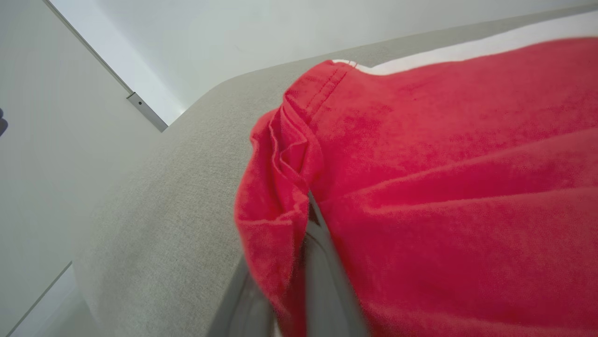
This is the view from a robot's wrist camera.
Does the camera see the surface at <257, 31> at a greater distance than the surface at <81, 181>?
No
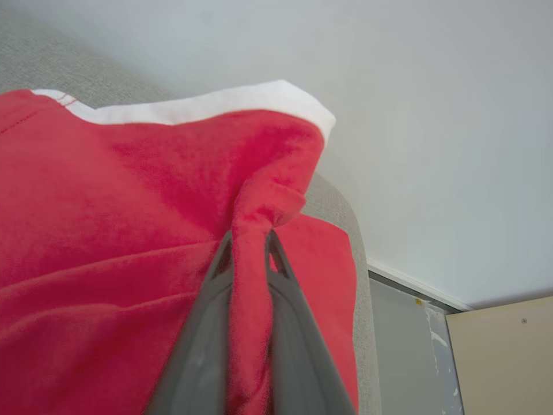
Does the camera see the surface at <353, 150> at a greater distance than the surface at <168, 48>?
Yes
